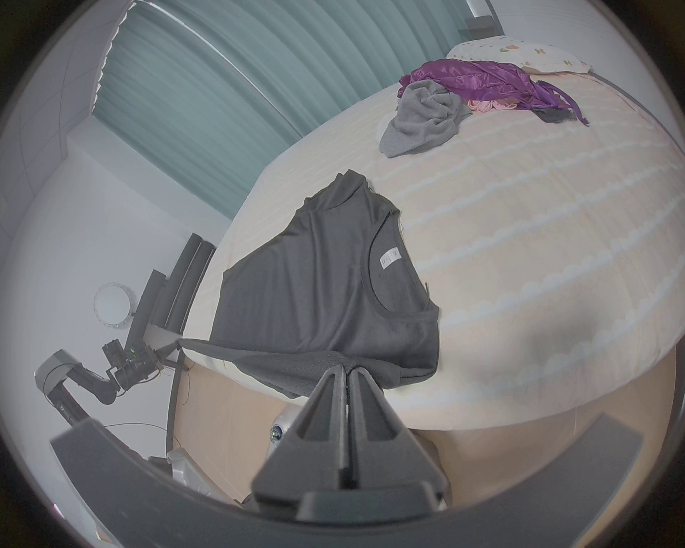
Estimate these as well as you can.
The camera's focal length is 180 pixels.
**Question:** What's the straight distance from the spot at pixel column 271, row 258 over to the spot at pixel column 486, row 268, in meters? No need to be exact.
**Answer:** 0.43 meters.

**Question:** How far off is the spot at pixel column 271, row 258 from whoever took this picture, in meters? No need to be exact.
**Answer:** 0.44 meters.

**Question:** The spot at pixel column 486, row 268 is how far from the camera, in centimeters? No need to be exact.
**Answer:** 18 centimeters.

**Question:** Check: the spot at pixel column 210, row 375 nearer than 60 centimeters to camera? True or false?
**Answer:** False.

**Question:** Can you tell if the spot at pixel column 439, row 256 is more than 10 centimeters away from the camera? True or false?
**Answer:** True.

